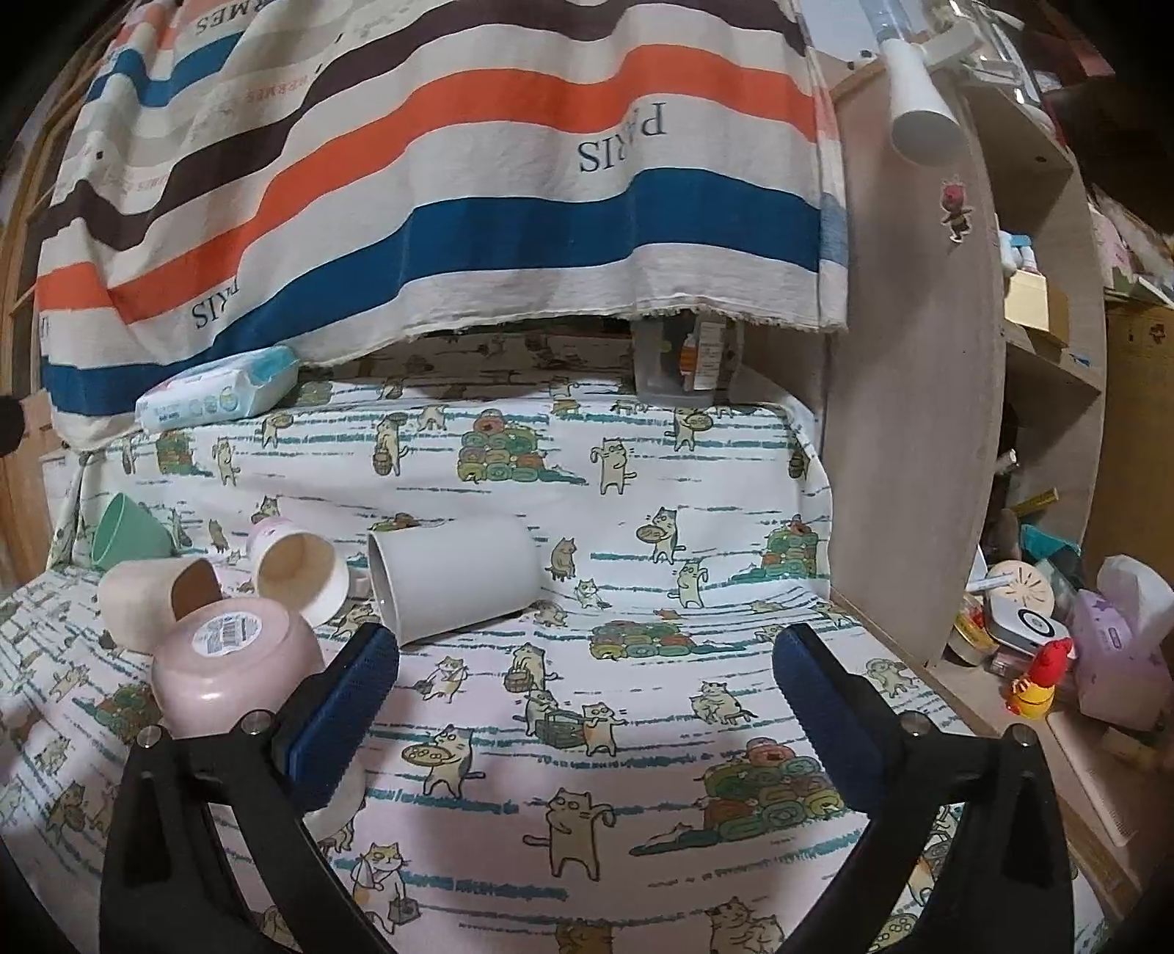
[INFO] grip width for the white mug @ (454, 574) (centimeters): 7.1
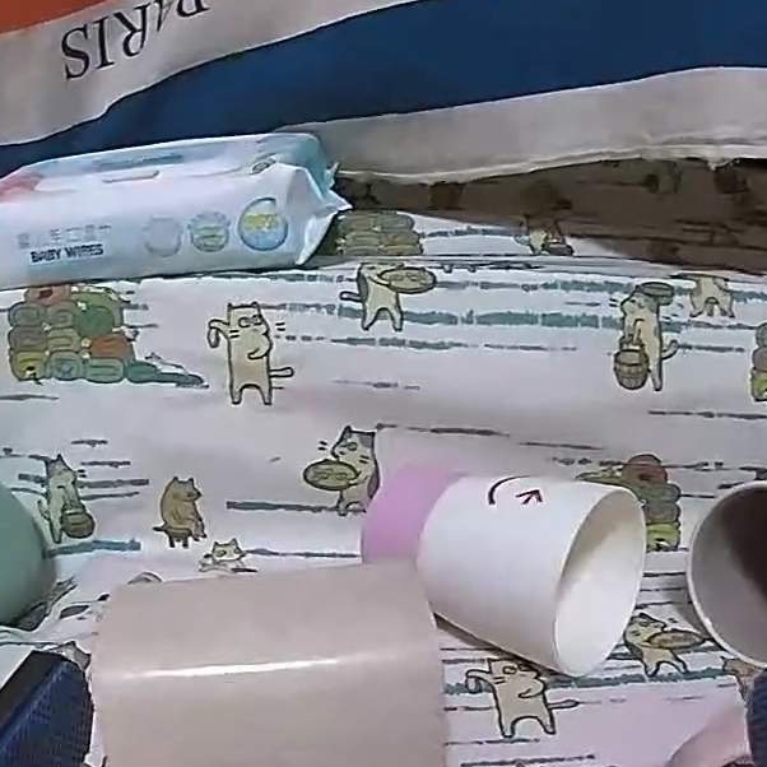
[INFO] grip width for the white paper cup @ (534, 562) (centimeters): 6.8
